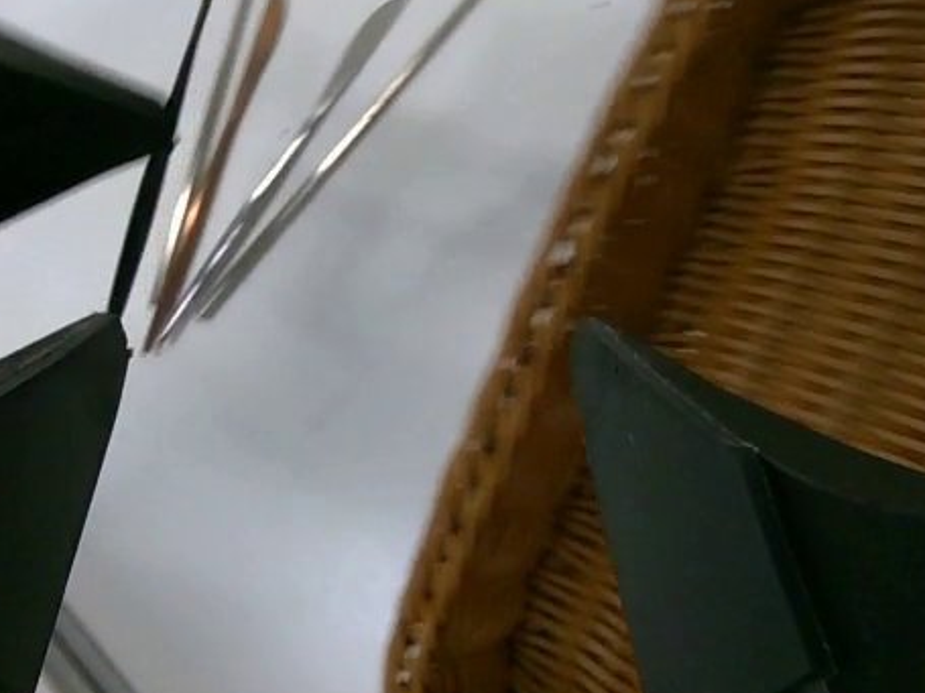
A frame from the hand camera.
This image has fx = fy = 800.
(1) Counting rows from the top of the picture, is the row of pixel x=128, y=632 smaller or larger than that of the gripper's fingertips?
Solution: Larger
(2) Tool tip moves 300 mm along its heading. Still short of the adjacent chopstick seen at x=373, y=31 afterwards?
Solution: No
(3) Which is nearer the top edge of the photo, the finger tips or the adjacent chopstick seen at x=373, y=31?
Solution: The adjacent chopstick seen at x=373, y=31
